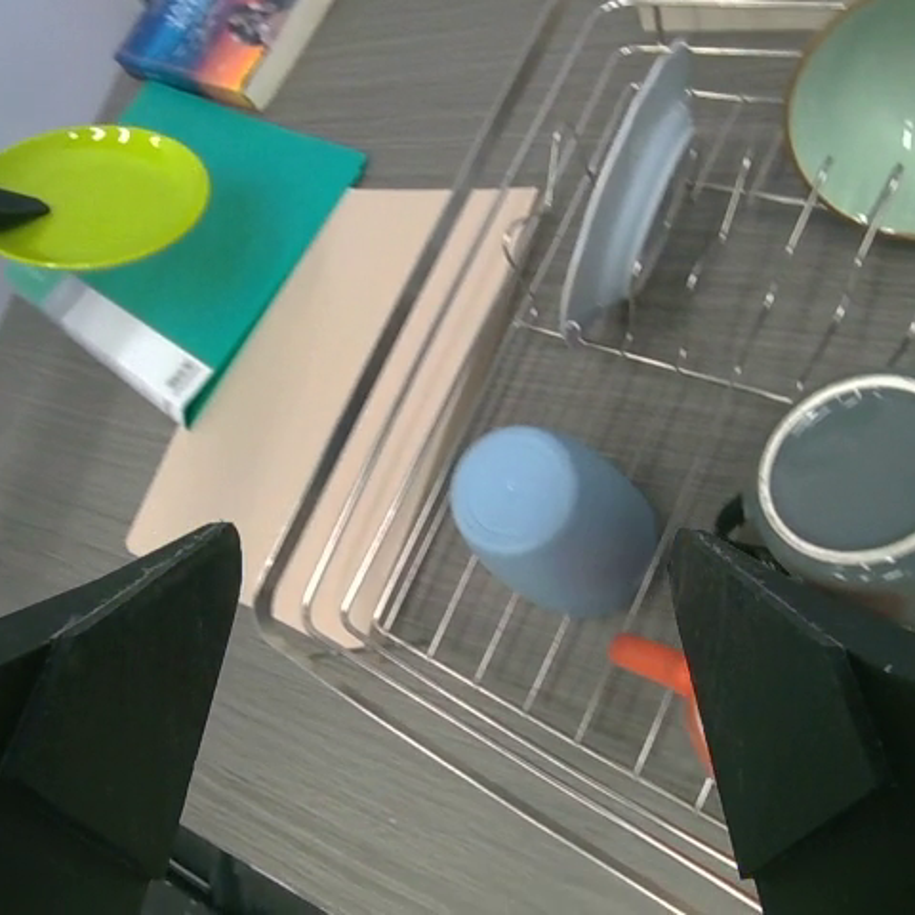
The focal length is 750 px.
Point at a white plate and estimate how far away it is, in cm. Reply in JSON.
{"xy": [654, 138], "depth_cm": 31.9}
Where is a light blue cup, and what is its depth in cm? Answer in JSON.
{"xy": [548, 513], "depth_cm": 27.8}
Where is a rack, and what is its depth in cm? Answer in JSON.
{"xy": [769, 296], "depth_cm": 40.3}
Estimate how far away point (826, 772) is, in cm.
8.5
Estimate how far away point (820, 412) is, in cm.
27.3
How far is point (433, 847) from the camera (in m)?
0.385
